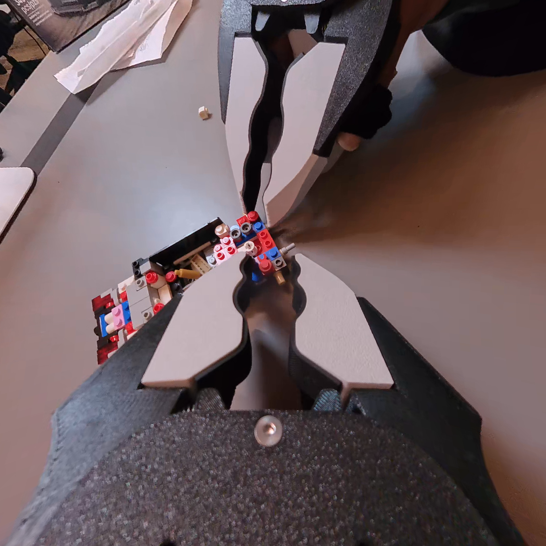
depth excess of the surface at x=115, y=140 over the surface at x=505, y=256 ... 13cm
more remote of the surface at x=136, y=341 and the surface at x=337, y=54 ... the surface at x=337, y=54
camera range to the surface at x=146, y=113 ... 27cm
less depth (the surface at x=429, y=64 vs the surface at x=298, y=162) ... the surface at x=298, y=162
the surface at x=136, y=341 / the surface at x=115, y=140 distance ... 29cm
